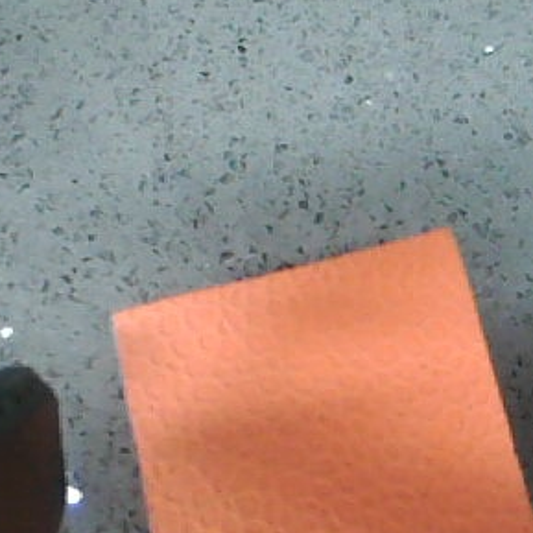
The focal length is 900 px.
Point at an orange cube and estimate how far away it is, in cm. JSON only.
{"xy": [336, 491], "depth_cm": 14.0}
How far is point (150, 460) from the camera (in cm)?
14.1
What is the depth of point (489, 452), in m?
0.14
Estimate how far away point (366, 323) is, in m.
0.15
